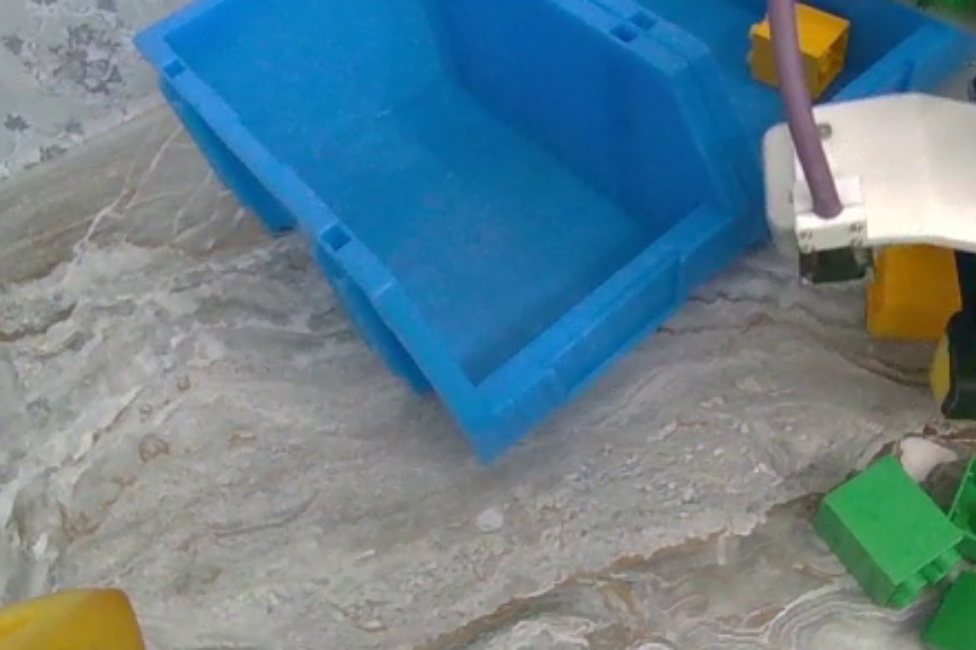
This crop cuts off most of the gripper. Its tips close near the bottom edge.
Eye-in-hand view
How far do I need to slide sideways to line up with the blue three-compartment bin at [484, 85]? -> left: 4.5 cm
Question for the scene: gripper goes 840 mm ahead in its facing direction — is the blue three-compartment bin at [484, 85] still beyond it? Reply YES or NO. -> NO
